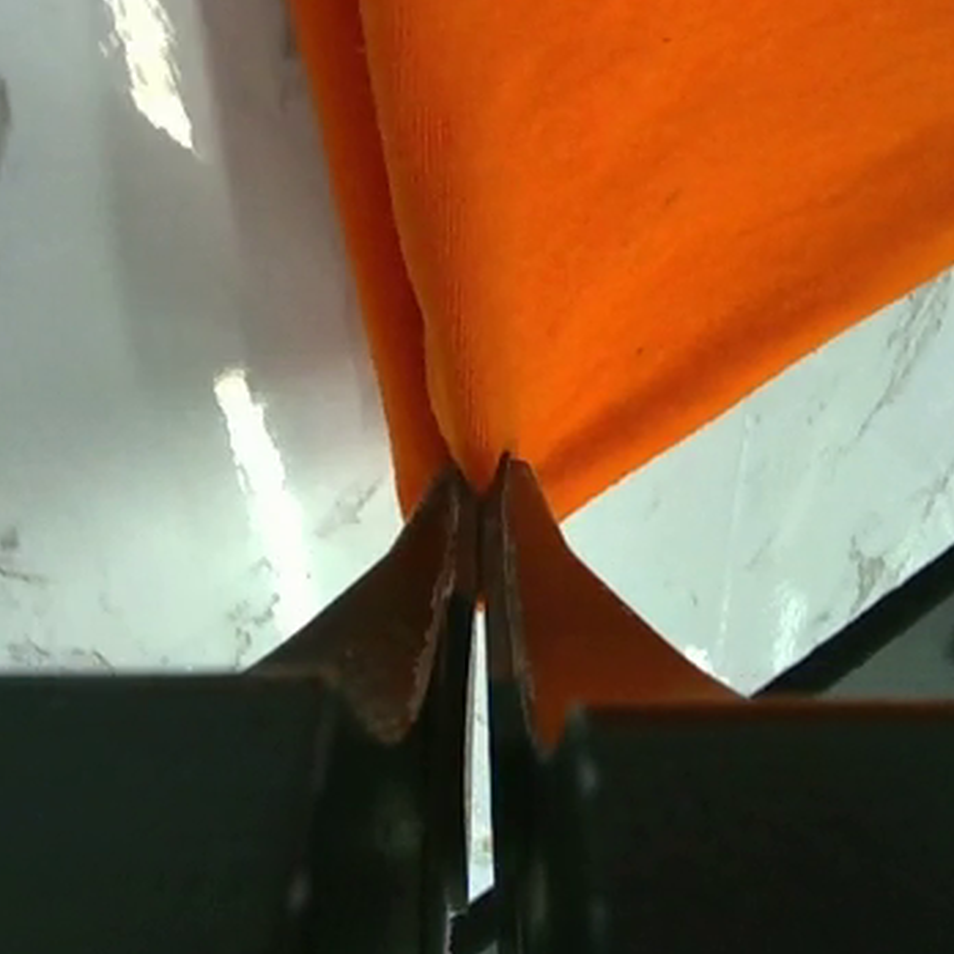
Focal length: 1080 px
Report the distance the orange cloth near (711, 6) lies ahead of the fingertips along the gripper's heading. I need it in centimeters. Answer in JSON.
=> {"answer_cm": 5.5}
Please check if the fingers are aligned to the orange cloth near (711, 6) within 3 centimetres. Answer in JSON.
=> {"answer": false}
